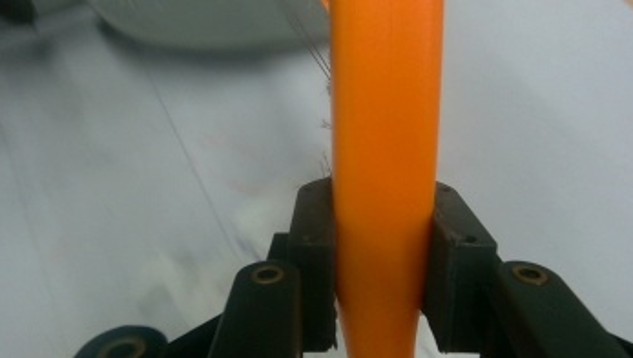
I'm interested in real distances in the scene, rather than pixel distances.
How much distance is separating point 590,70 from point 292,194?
202mm

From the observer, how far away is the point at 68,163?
23.6cm

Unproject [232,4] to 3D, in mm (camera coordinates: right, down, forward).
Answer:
(-57, -119, 277)

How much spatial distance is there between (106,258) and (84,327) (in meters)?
0.035

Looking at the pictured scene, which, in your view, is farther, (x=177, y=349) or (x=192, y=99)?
(x=192, y=99)

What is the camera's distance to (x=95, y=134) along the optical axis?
0.797ft

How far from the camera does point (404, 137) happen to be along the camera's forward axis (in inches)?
3.15

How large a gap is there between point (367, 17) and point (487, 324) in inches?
2.48

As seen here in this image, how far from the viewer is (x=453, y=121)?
23.1cm

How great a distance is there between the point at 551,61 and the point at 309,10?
16.0 centimetres

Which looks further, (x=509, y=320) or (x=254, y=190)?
(x=254, y=190)

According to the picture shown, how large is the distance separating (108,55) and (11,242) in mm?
126

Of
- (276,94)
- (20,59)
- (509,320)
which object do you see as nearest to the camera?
(509,320)

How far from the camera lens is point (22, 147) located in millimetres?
242

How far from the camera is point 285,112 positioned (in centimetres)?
24.1

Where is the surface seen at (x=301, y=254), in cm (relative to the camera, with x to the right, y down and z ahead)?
(-0.3, 1.4, 7.6)

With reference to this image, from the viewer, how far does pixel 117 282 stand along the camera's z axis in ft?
0.677

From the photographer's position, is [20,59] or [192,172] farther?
[20,59]

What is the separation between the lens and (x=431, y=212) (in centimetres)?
8.6

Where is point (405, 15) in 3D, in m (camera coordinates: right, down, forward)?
(0.017, -0.031, 0.075)

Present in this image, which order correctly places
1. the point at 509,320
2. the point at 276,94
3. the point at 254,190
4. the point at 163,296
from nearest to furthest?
the point at 509,320 → the point at 163,296 → the point at 254,190 → the point at 276,94

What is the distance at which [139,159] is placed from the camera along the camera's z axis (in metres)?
0.234
